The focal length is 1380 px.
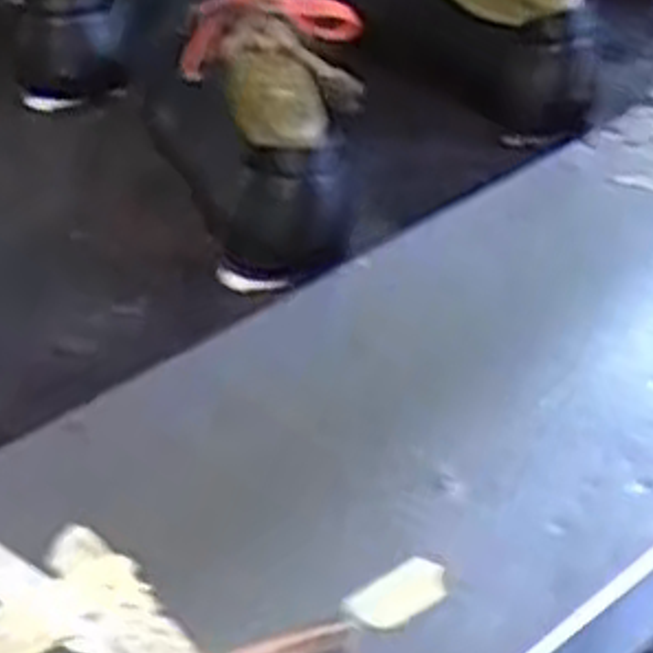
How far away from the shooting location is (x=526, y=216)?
0.686 metres

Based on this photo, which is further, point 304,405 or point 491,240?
point 491,240

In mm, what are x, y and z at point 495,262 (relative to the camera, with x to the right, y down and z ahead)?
(79, -30, 648)

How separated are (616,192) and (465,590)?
0.288 metres

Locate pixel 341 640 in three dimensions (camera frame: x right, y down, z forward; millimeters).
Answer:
(5, 106, 461)

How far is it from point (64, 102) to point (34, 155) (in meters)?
0.075

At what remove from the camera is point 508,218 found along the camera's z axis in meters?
0.684

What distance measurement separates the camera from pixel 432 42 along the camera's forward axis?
2.804 ft

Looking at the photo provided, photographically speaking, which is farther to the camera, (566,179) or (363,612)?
(566,179)

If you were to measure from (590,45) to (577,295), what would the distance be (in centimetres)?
23.2

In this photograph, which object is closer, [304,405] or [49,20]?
[304,405]

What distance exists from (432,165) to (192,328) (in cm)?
21.8

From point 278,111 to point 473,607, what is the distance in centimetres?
29.8

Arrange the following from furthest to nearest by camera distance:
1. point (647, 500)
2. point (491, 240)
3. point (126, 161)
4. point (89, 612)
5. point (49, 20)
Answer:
point (49, 20), point (126, 161), point (491, 240), point (647, 500), point (89, 612)

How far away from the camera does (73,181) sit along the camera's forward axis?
76.7cm

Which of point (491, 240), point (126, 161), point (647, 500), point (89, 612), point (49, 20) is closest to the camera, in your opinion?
point (89, 612)

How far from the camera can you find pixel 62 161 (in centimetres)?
78.7

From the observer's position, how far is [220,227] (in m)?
0.712

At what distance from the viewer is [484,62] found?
0.827 meters

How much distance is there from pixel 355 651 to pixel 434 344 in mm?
166

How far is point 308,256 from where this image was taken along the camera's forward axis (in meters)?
0.716

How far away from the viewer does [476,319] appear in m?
0.604

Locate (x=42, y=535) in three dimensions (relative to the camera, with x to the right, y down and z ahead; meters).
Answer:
(-0.107, 0.079, 0.520)
